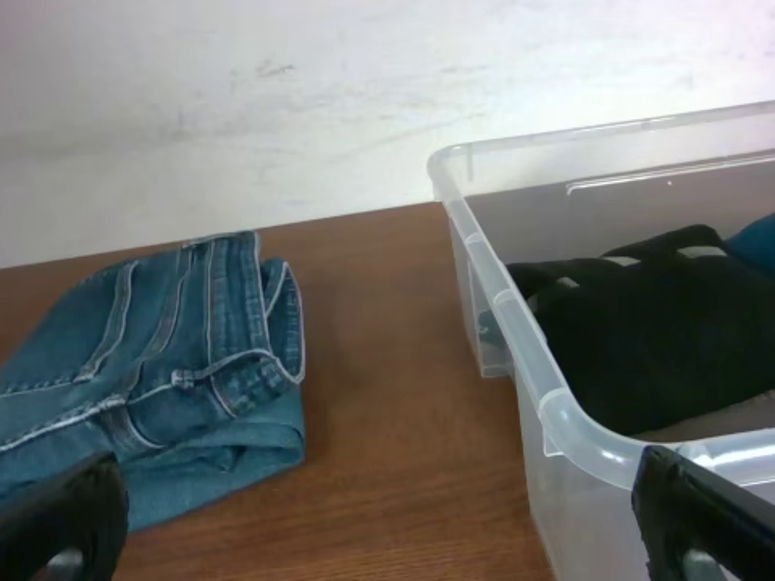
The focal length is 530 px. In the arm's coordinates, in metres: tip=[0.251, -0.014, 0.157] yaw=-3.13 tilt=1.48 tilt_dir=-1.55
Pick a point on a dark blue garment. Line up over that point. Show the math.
Dark blue garment: at (150, 376)
Where the gripper would land: below the picture
Error right in the picture ≈ -0.149 m
Error up in the picture ≈ 0.170 m
Picture right, in the arm's axes = (cos(yaw), sin(yaw)) = (cos(-3.13), sin(-3.13)) = (-1.000, -0.012)
Picture up, in the arm's axes = (-sin(yaw), cos(yaw)) = (0.012, -1.000)
Move = error right × picture right + error up × picture up = -0.149 × (-1.000, -0.012) + 0.170 × (0.012, -1.000) = (0.151, -0.168) m
Target = tip + move = (0.251, -0.014) + (0.151, -0.168) = (0.402, -0.182) m
Distance to move = √(0.151² + (-0.168)²) = 0.226 m
Lined up to begin with (within 0.02 m)? 0.226 ≥ 0.02, so no
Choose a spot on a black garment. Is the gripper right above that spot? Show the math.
Black garment: at (682, 331)
Where the gripper would land: below the picture
Error right in the picture ≈ 0.155 m
Error up in the picture ≈ 0.174 m
Picture right, in the arm's axes = (cos(yaw), sin(yaw)) = (cos(-3.13), sin(-3.13)) = (-1.000, -0.012)
Picture up, in the arm's axes = (-sin(yaw), cos(yaw)) = (0.012, -1.000)
Move = error right × picture right + error up × picture up = 0.155 × (-1.000, -0.012) + 0.174 × (0.012, -1.000) = (-0.153, -0.176) m
Target = tip + move = (0.251, -0.014) + (-0.153, -0.176) = (0.098, -0.190) m
Distance to move = √((-0.153)² + (-0.176)²) = 0.233 m
Lined up (within 0.02 m)? 0.233 ≥ 0.02, so no
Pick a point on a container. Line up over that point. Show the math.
Container: at (564, 194)
Where the gripper would land: below the picture
Error right in the picture ≈ 0.119 m
Error up in the picture ≈ 0.288 m
Picture right, in the arm's axes = (cos(yaw), sin(yaw)) = (cos(-3.13), sin(-3.13)) = (-1.000, -0.012)
Picture up, in the arm's axes = (-sin(yaw), cos(yaw)) = (0.012, -1.000)
Move = error right × picture right + error up × picture up = 0.119 × (-1.000, -0.012) + 0.288 × (0.012, -1.000) = (-0.116, -0.289) m
Target = tip + move = (0.251, -0.014) + (-0.116, -0.289) = (0.135, -0.303) m
Distance to move = √((-0.116)² + (-0.289)²) = 0.311 m
Lined up to begin with (within 0.02 m)? 0.311 ≥ 0.02, so no
